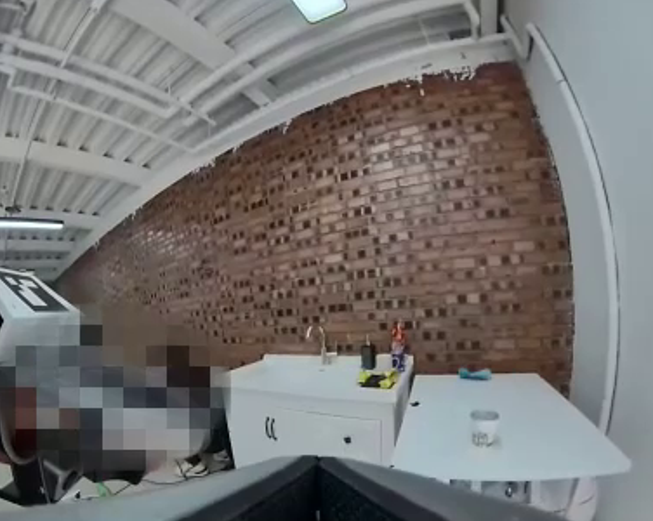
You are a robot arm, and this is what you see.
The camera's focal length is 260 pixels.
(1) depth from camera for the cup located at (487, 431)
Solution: 19.4 in.
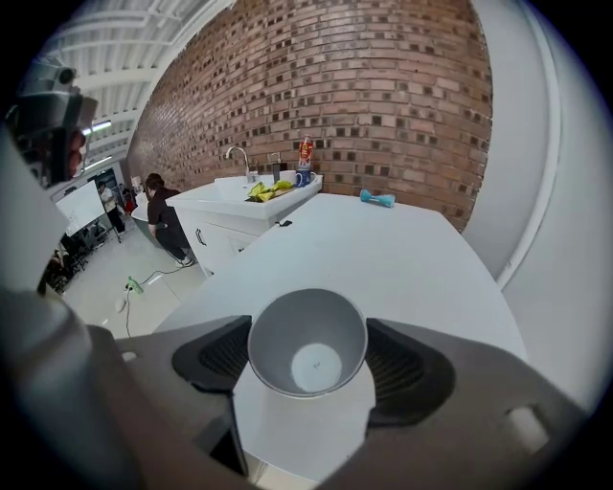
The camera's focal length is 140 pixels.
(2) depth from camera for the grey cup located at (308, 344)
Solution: 4.0 in.
